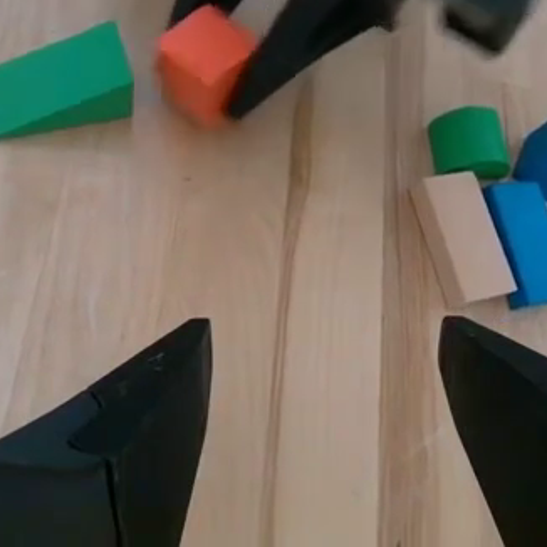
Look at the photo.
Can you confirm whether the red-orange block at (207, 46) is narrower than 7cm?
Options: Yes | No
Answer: Yes
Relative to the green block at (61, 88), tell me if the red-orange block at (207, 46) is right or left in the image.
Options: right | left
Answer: right
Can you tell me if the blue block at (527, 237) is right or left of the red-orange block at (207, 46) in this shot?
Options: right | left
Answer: right
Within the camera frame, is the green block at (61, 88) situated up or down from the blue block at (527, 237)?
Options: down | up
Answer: up
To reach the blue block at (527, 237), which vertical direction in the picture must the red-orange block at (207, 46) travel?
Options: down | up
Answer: down
